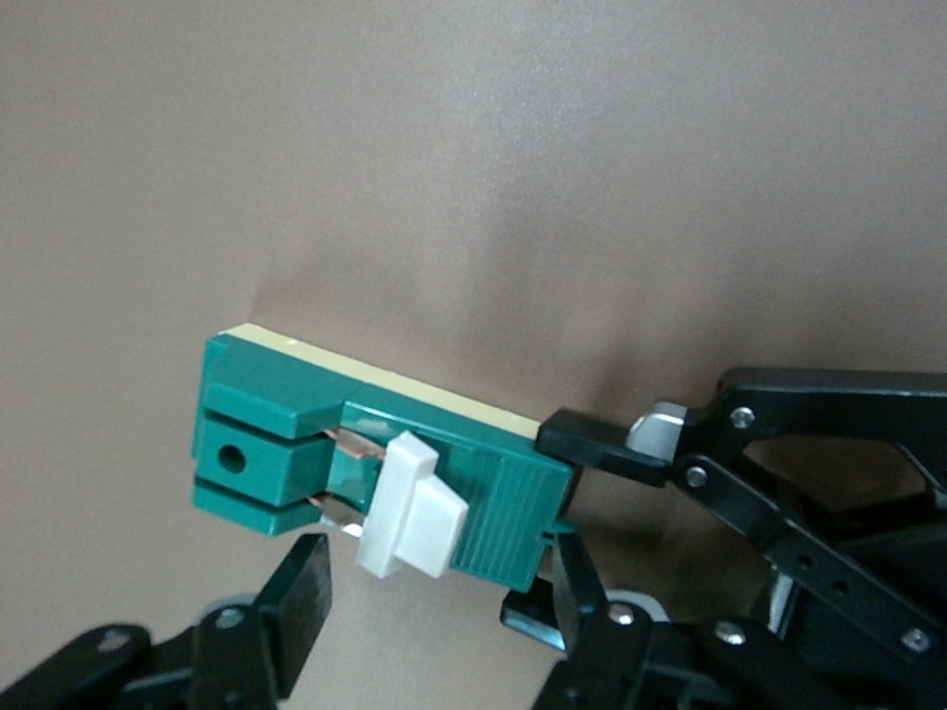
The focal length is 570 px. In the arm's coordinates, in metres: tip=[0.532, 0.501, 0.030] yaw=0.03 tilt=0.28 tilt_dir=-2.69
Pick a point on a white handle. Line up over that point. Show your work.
White handle: at (412, 508)
Where the gripper would land: (444, 555)
Gap right in the picture ≈ -0.004 m
Gap up in the picture ≈ 0.023 m
Picture right, in the arm's axes = (cos(yaw), sin(yaw)) = (cos(0.03), sin(0.03)) = (1.000, 0.030)
Picture up, in the arm's axes = (-sin(yaw), cos(yaw)) = (-0.030, 1.000)
Move = gap right * picture right + gap up * picture up = -0.004 * (1.000, 0.030) + 0.023 * (-0.030, 1.000) = (-0.005, 0.023) m
Target = tip + move = (0.532, 0.501) + (-0.005, 0.023) = (0.527, 0.524) m
Distance to move = sqrt((-0.005)^2 + 0.023^2) = 0.024 m
Already lined up (within 0.02 m)? 0.024 >= 0.02, so no
